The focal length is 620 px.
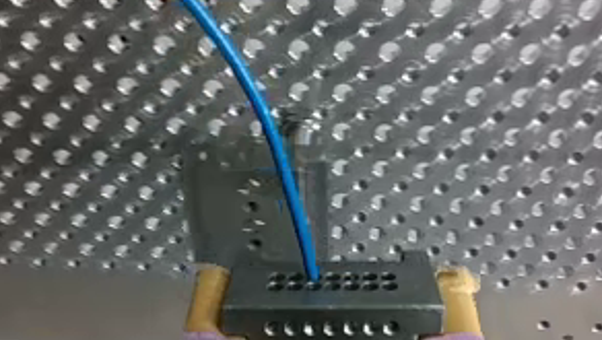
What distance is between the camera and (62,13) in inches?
10.96

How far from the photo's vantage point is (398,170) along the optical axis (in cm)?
30.1

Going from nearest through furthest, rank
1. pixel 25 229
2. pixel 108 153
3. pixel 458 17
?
pixel 458 17
pixel 108 153
pixel 25 229

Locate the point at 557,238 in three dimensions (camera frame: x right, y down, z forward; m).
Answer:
(0.131, 0.035, 0.311)

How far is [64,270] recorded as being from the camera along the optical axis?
0.359 meters

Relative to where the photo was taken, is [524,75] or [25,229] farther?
[25,229]

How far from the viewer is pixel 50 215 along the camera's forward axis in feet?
1.112

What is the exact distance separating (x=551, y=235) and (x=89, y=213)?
0.241 m

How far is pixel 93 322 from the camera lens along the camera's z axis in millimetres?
379

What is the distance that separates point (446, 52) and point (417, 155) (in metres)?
0.052

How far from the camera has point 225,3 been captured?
268 mm

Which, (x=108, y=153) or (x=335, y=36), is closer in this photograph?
(x=335, y=36)

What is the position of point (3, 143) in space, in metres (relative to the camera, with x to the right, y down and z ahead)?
(-0.148, -0.013, 0.318)

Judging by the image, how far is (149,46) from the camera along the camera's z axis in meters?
0.282

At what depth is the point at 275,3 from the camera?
0.265 metres

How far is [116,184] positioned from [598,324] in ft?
0.900

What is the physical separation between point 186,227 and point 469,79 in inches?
6.46

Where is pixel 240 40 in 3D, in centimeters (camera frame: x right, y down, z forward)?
(-2.6, -5.7, 27.6)

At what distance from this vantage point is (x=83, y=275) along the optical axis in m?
0.359

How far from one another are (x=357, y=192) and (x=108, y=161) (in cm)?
12.6

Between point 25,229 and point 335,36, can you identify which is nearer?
point 335,36

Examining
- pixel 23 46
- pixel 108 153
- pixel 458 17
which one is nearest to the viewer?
pixel 458 17

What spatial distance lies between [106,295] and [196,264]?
0.206 feet
